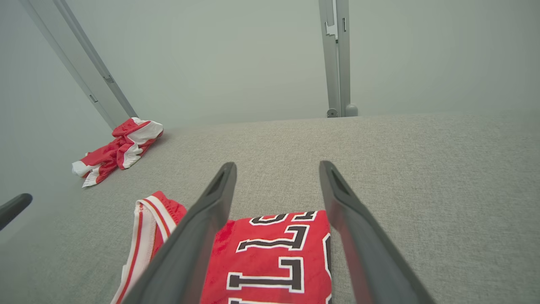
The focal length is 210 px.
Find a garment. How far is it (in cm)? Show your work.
Pixel: (137, 132)
Edges: (85, 177), (154, 121)
Apparent size = sqrt((154 - 85)^2 + (177 - 121)^2) = 89 px
Real size: about 18.6 cm
Depth = focal length * real size / apparent size = 210 * 18.6 / 89 = 43.9 cm
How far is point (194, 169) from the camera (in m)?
0.374
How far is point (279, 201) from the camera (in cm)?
26.9
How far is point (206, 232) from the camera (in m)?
0.073
